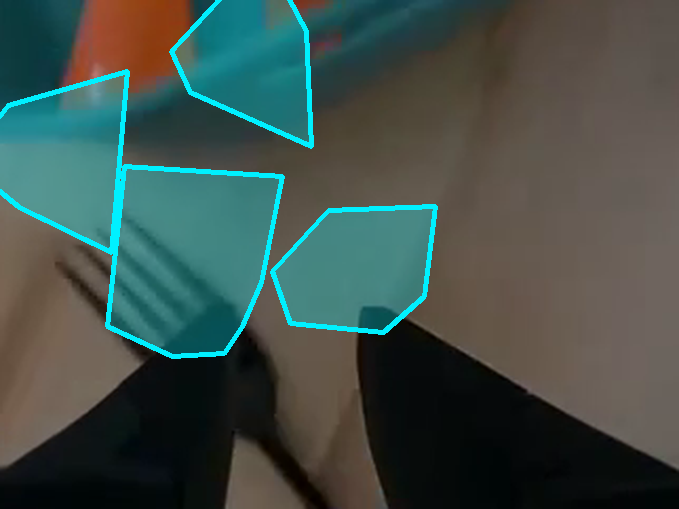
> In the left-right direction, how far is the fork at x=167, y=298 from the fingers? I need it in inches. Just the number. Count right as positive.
-1
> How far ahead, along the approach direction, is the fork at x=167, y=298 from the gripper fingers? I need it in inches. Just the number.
2
